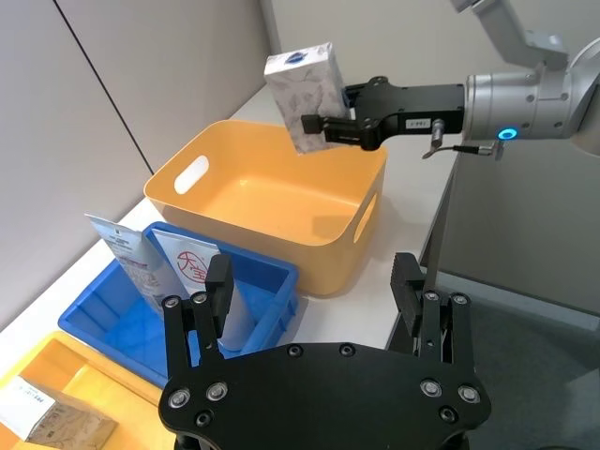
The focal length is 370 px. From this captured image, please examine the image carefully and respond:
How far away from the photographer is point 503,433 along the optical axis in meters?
0.892

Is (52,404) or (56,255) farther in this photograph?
(56,255)

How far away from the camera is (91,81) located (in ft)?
1.697

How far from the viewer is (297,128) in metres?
0.366

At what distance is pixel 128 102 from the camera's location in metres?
0.582

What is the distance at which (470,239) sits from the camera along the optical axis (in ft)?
3.302

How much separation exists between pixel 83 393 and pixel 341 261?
13.23 inches

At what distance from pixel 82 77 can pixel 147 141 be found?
6.15 inches

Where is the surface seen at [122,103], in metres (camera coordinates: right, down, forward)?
(-0.277, -0.191, 0.572)

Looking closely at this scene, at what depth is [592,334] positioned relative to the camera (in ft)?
3.470

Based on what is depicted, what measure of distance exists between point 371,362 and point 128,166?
61.1cm

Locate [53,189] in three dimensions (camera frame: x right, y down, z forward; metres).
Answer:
(-0.350, -0.051, 0.521)

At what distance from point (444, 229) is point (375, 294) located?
0.636 m

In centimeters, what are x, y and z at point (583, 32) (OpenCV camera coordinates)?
(44.9, -30.5, 57.7)

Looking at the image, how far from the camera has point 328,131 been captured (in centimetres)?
34.3

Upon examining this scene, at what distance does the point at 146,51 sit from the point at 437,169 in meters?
0.508

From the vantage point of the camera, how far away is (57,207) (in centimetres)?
53.4

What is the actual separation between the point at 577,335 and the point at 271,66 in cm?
120.0

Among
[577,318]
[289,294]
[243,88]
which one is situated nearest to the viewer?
[289,294]

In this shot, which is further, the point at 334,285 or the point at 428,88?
the point at 334,285

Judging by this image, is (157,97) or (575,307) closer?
(157,97)

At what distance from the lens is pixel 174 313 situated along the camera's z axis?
150 millimetres

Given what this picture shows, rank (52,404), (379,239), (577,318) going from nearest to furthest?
(52,404) < (379,239) < (577,318)
